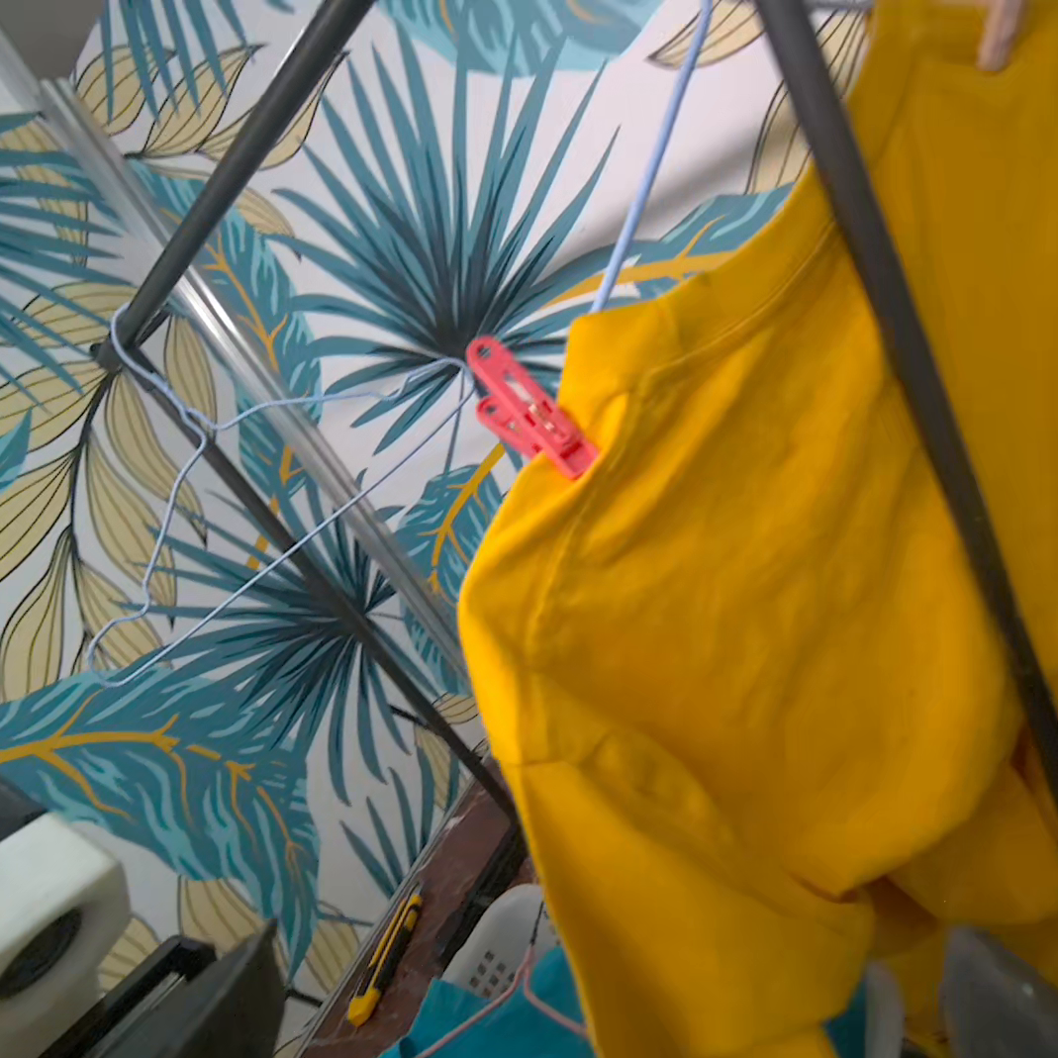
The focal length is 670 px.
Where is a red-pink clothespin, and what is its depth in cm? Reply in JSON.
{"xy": [556, 434], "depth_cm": 21.6}
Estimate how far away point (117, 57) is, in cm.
74.5
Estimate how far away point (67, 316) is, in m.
0.755
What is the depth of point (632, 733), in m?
0.222
